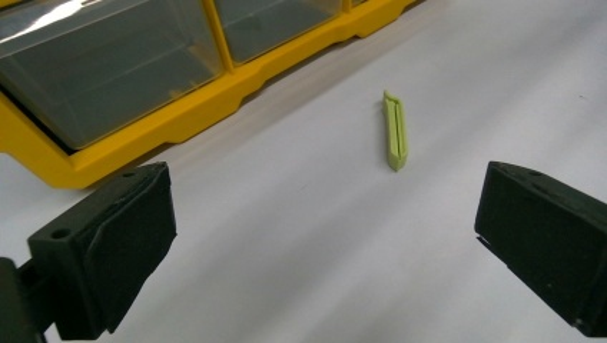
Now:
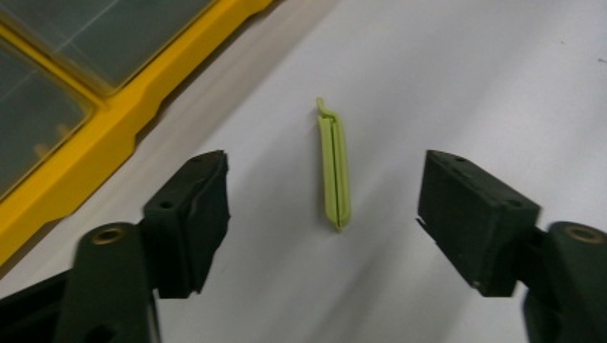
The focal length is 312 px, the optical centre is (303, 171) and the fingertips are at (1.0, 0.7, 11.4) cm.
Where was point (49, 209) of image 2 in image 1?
[170, 133]
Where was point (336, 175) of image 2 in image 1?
[397, 134]
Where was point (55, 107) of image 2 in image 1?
[192, 68]
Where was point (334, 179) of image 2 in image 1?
[396, 134]
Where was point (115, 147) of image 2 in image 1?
[228, 101]
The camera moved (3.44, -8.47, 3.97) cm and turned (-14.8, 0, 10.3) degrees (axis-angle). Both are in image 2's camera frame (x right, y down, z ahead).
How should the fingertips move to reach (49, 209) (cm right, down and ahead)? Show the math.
Match in image 1: (170, 133)
Lens distortion: small
With the camera's turn undone = (170, 133) rotated by (14.8, 0, -10.3) degrees = (150, 74)
Parallax in y = 74 - 209 = -135 px
Pixels from centre = 74 - 171 = -97 px
Depth = (focal length * move down - pixels from centre * move ahead) / parallax = (312 * (-8.47) - (-97) * 3.97) / (-135) = (-2642.64 - (-385.09)) / (-135) = -2257.55 / (-135) = 16.7 cm
Right of the camera: about -13.8 cm
Down from the camera: about 2.0 cm
From the fingertips = (right, down, depth) - fingertips = (-13.8, 2.0, 16.7) - (1.0, 0.7, 11.4) = (-14.8, 1.3, 5.3) cm
Between the fingers? no
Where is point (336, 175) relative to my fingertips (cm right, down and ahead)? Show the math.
Match in image 1: (397, 134)
Lens distortion: small
With the camera's turn undone = (397, 134) rotated by (14.8, 0, -10.3) degrees = (388, 30)
Parallax in y = 30 - 175 = -145 px
Pixels from centre = 30 - 171 = -141 px
Depth = (focal length * move down - pixels from centre * move ahead) / parallax = (312 * (-8.47) - (-141) * 3.97) / (-145) = (-2642.64 - (-559.77)) / (-145) = -2082.87 / (-145) = 14.4 cm
Right of the camera = (x - centre x) * depth / focal length = (336 - 303) * 14.4 / 312 = 1.5 cm
Down from the camera = (y - centre y) * depth / focal length = (175 - 171) * 14.4 / 312 = 0.2 cm
From the fingertips = (right, down, depth) - fingertips = (1.5, 0.2, 14.4) - (1.0, 0.7, 11.4) = (0.5, -0.5, 3.0) cm
Between the fingers? no
